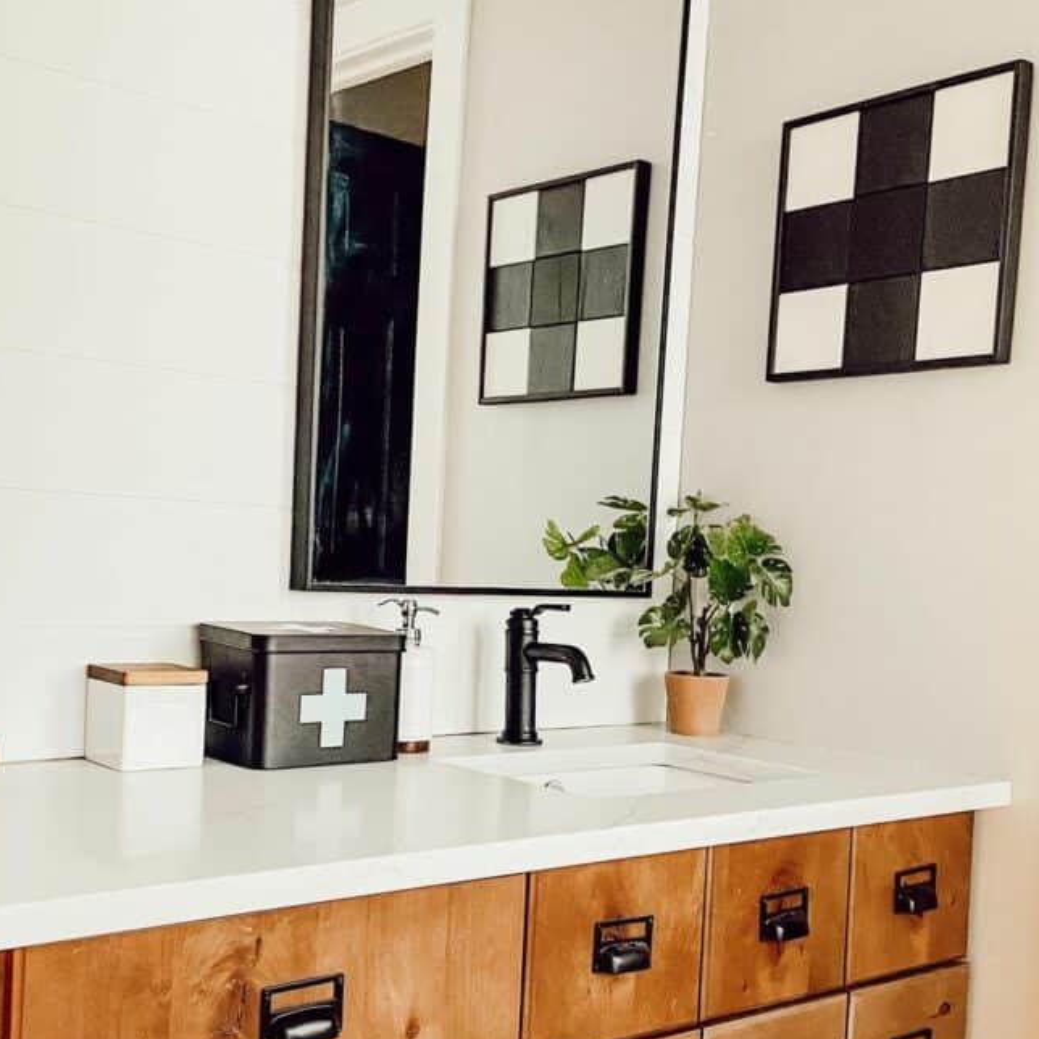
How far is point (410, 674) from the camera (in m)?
1.903
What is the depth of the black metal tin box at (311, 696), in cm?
175.3
